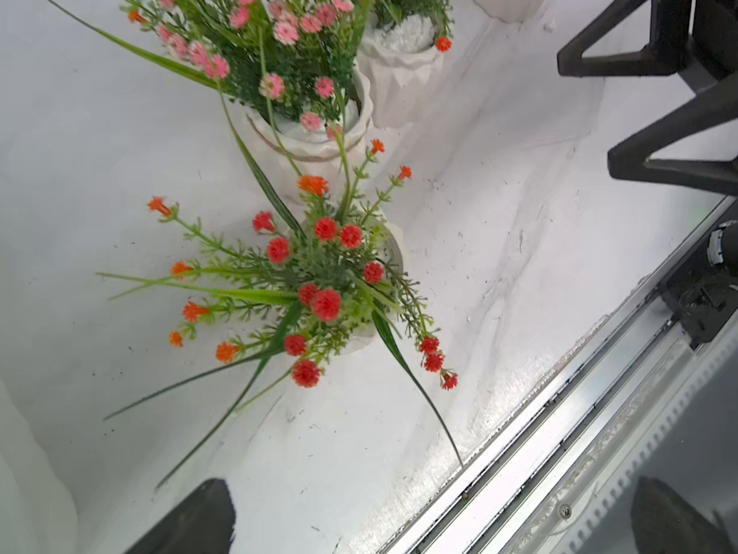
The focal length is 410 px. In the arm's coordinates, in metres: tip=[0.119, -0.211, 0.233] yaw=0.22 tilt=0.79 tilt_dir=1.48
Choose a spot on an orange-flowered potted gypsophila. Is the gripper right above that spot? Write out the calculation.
Orange-flowered potted gypsophila: at (332, 304)
Going straight down, the gripper lands at: (336, 423)
Error right in the picture ≈ -0.019 m
Error up in the picture ≈ 0.050 m
Picture right, in the arm's axes = (cos(yaw), sin(yaw)) = (cos(0.22), sin(0.22)) = (0.976, 0.218)
Picture up, in the arm's axes = (-sin(yaw), cos(yaw)) = (-0.218, 0.976)
Move = error right × picture right + error up × picture up = -0.019 × (0.976, 0.218) + 0.050 × (-0.218, 0.976) = (-0.029, 0.045) m
Goal = tip + move = (0.119, -0.211) + (-0.029, 0.045) = (0.090, -0.166) m
Length of the move = √((-0.029)² + 0.045²) = 0.054 m
Lined up (within 0.02 m)? 0.054 ≥ 0.02, so no
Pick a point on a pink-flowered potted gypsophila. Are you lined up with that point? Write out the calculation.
Pink-flowered potted gypsophila: at (271, 47)
Going straight down, the gripper lands at: (336, 423)
Error right in the picture ≈ -0.053 m
Error up in the picture ≈ 0.175 m
Picture right, in the arm's axes = (cos(yaw), sin(yaw)) = (cos(0.22), sin(0.22)) = (0.976, 0.218)
Picture up, in the arm's axes = (-sin(yaw), cos(yaw)) = (-0.218, 0.976)
Move = error right × picture right + error up × picture up = -0.053 × (0.976, 0.218) + 0.175 × (-0.218, 0.976) = (-0.090, 0.159) m
Goal = tip + move = (0.119, -0.211) + (-0.090, 0.159) = (0.029, -0.052) m
Length of the move = √((-0.090)² + 0.159²) = 0.183 m
Lined up (within 0.02 m)? 0.183 ≥ 0.02, so no
